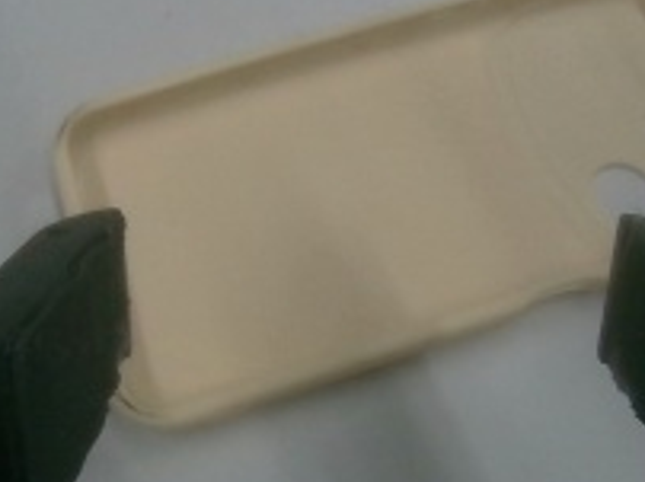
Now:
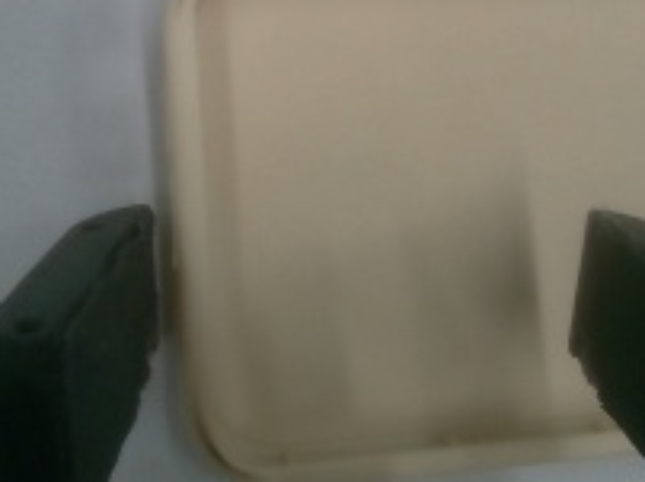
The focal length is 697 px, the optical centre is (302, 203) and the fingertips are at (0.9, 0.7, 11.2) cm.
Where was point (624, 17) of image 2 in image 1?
[346, 85]
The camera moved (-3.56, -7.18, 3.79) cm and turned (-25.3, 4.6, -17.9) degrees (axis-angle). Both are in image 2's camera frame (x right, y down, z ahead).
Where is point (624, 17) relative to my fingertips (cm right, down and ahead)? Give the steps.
Same point in image 1: (346, 85)
Lens distortion: small
Without the rotation = (346, 85) rotated by (25.3, -4.6, 17.9) degrees = (388, -260)
Parallax in y = -260 - 17 = -277 px
Pixels from centre = -260 - 203 = -463 px
Depth = (focal length * move down - pixels from centre * move ahead) / parallax = (697 * (-7.18) - (-463) * 3.79) / (-277) = (-5004.46 - (-1754.77)) / (-277) = -3249.69 / (-277) = 11.7 cm
Right of the camera = (x - centre x) * depth / focal length = (624 - 302) * 11.7 / 697 = 5.4 cm
Down from the camera = (y - centre y) * depth / focal length = (17 - 203) * 11.7 / 697 = -3.1 cm
Offset = (right, down, depth) - fingertips = (5.4, -3.1, 11.7) - (0.9, 0.7, 11.2) = (4.5, -3.8, 0.5) cm
If I closed now, would that point be between the fingertips? no
